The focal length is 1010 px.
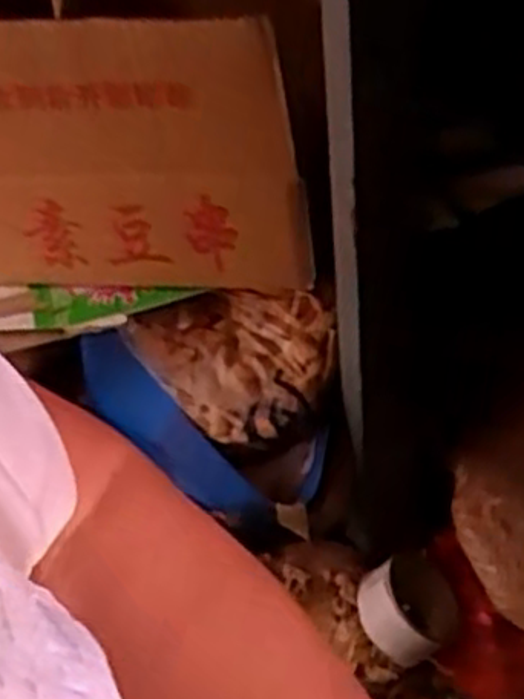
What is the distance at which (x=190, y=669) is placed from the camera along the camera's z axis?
31.6 centimetres

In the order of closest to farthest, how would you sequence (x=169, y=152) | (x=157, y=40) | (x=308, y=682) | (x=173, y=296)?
(x=308, y=682) → (x=157, y=40) → (x=169, y=152) → (x=173, y=296)

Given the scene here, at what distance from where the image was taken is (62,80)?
69.7 cm

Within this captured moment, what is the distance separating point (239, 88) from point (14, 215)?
0.755 feet

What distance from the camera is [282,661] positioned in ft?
1.033

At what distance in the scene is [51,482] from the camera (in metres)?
0.309

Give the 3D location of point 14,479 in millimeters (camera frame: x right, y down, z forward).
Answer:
(-71, 37, 295)

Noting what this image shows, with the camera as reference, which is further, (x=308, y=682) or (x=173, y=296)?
(x=173, y=296)

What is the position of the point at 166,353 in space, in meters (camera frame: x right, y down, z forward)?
(-0.079, 0.003, 0.852)

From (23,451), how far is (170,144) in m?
0.445

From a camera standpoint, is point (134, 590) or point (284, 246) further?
point (284, 246)

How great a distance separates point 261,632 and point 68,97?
486 mm

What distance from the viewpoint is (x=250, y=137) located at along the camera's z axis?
69.4cm

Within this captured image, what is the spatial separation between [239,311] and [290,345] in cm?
5.7

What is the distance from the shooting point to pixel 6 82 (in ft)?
2.337

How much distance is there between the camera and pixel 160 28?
0.643 metres

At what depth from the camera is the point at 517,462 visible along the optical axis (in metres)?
0.871

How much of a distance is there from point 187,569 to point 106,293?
51.6 centimetres

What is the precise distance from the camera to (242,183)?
72.6 centimetres

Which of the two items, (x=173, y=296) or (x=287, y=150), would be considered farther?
(x=173, y=296)

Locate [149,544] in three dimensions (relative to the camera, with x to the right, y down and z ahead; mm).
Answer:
(-36, 63, 327)

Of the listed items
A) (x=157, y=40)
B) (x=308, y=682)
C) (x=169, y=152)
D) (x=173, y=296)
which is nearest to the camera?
(x=308, y=682)

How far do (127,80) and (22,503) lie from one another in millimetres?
445
